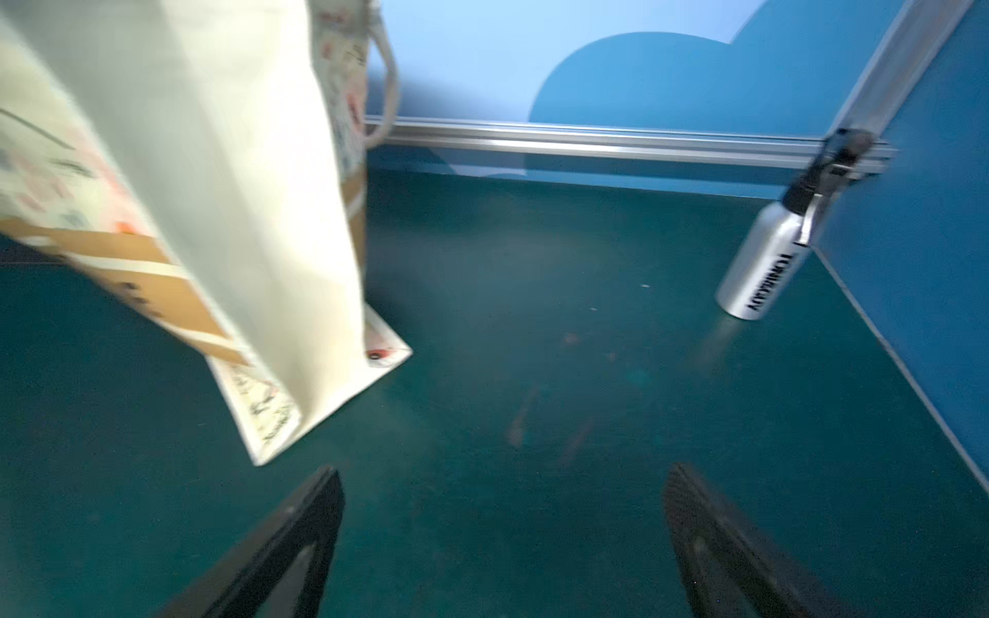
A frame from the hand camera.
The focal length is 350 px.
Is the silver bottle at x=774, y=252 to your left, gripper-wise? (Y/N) N.
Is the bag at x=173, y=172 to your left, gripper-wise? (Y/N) Y.
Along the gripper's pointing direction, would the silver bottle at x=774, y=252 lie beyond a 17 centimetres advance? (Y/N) Y.
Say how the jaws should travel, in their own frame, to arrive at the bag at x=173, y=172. 17.3 centimetres left, 6.1 centimetres up, 13.0 centimetres forward.
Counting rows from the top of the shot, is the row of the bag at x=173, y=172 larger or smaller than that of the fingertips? Smaller.
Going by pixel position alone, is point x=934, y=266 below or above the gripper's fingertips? Above.
